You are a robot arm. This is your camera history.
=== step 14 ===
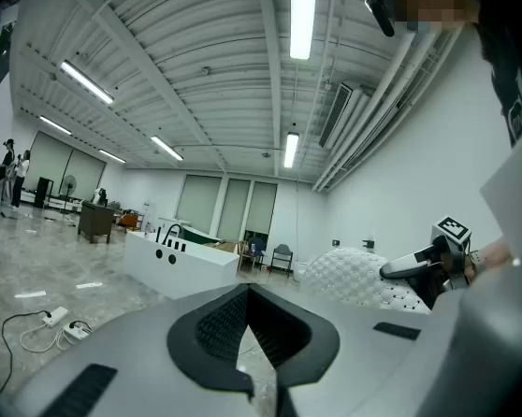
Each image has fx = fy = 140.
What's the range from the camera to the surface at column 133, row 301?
0.94 metres, roughly.

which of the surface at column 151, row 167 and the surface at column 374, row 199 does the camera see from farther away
It would be the surface at column 151, row 167.

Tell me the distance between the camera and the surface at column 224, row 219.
Around 4.64 metres.

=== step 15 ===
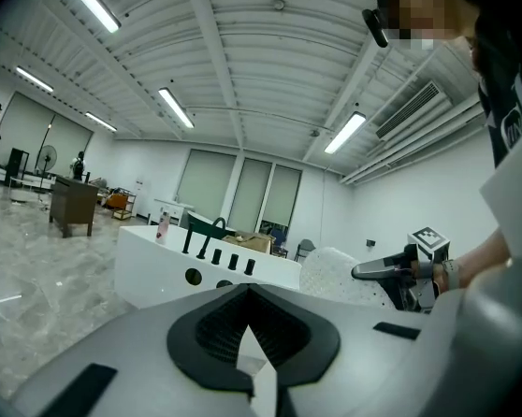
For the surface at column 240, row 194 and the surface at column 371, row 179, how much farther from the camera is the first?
It's 1.04 metres deeper.

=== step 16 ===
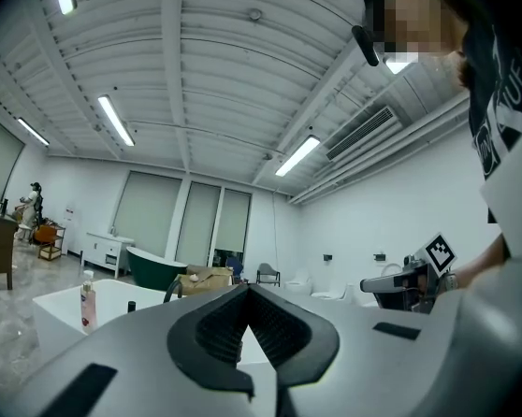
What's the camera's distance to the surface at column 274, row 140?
About 2.50 metres from the camera.

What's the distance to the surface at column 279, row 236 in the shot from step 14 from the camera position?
4.23 metres, roughly.

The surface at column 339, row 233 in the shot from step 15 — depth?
Approximately 3.69 metres.

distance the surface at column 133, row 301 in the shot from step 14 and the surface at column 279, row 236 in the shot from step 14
Roughly 3.76 metres in a straight line.

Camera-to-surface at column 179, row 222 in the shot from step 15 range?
Close to 3.19 metres.

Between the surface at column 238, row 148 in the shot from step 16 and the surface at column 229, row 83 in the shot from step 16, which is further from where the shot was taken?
The surface at column 238, row 148 in the shot from step 16 is the more distant one.

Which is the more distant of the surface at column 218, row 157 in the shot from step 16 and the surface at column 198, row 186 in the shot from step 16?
The surface at column 198, row 186 in the shot from step 16, I'd say.

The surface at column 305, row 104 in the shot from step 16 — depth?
The depth is 1.63 metres.

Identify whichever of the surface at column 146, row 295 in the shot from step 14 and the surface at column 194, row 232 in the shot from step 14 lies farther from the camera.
The surface at column 194, row 232 in the shot from step 14, I'd say.

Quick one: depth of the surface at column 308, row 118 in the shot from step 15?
It's 2.42 metres away.

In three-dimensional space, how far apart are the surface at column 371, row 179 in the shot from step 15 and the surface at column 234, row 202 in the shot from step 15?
Looks like 3.60 metres.

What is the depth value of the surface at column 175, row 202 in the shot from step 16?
The camera is 3.21 metres from the surface at column 175, row 202 in the shot from step 16.

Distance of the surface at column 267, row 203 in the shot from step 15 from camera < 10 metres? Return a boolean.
true

